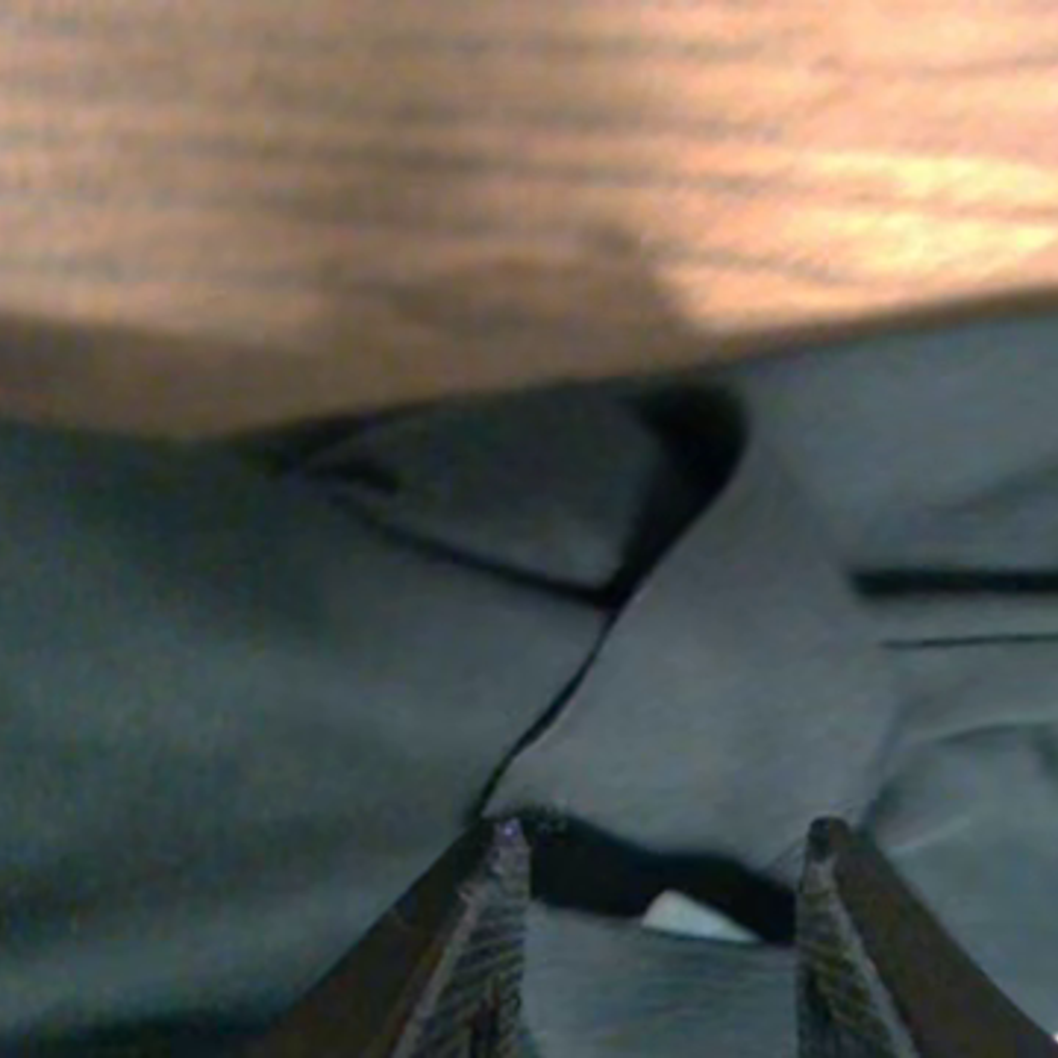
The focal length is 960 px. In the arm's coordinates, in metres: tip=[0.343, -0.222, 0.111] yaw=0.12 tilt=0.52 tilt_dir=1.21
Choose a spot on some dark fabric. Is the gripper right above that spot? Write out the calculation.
Dark fabric: at (133, 686)
Going straight down, the gripper lands at: (511, 688)
Gap right in the image ~ -0.074 m
Gap up in the image ~ 0.002 m
Image right, in the arm's axes = (cos(yaw), sin(yaw)) = (cos(0.12), sin(0.12)) = (0.993, 0.120)
Image up, in the arm's axes = (-sin(yaw), cos(yaw)) = (-0.120, 0.993)
Move = gap right * image right + gap up * image up = -0.074 * (0.993, 0.120) + 0.002 * (-0.120, 0.993) = (-0.074, -0.007) m
Goal = tip + move = (0.343, -0.222) + (-0.074, -0.007) = (0.269, -0.229) m
Length of the move = sqrt((-0.074)**2 + (-0.007)**2) = 0.074 m
Lined up (within 0.02 m)? 0.074 >= 0.02, so no
